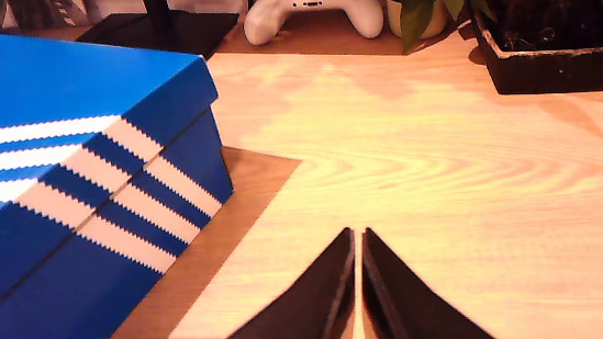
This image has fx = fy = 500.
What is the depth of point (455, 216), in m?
0.334
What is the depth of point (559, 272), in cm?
29.2
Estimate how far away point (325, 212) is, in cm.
34.7
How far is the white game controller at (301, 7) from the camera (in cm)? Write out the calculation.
Actual size ≈ 14.9 cm
Opposite edges: (248, 11), (379, 3)
Size in the image = √((379 − 248)² + (11 − 3)²) = 131 px
Distance from the camera = focal length × actual size ÷ size in the image = 500 × 14.9 ÷ 131 = 56.9 cm
